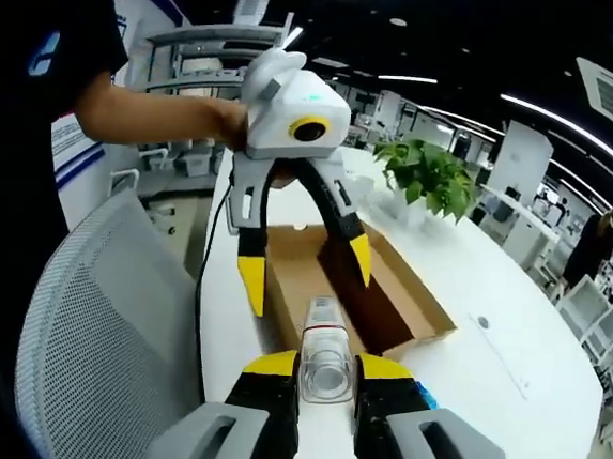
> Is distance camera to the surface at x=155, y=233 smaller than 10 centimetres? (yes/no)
no
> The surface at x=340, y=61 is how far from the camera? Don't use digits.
four hundred sixty-nine centimetres
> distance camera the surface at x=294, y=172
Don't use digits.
twenty-one centimetres
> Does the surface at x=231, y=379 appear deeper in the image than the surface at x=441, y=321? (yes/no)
no
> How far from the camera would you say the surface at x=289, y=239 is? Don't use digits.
forty-five centimetres
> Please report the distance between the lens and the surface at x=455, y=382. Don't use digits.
twenty-seven centimetres
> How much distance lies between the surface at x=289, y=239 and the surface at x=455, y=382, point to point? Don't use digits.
forty-three centimetres
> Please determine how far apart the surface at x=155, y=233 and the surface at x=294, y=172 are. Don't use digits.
twenty-four centimetres
